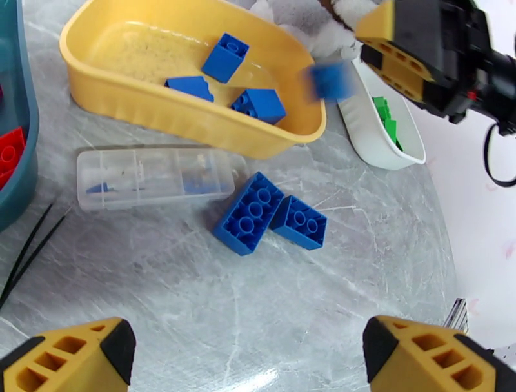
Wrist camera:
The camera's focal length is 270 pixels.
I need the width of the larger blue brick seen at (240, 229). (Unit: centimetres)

3.4cm

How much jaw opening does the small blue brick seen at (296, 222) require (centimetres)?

3.5cm

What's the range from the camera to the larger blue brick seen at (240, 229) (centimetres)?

20.5cm

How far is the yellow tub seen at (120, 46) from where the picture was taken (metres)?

0.216m

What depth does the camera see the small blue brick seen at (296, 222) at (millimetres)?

236mm

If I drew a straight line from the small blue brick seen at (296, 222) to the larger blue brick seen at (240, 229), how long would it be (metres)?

0.056m

